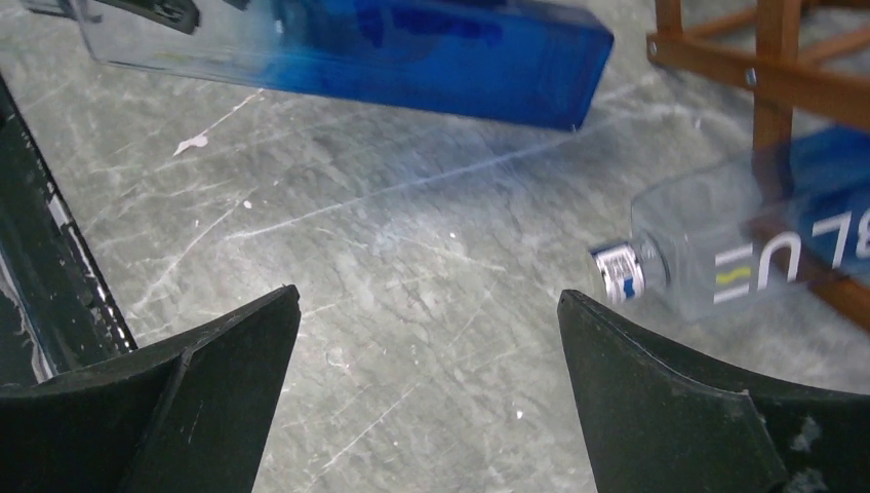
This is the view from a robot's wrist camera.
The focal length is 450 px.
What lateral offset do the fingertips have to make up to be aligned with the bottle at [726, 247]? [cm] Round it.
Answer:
It comes to 14 centimetres to the right.
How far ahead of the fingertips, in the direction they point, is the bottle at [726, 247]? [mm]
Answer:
54 millimetres or so.
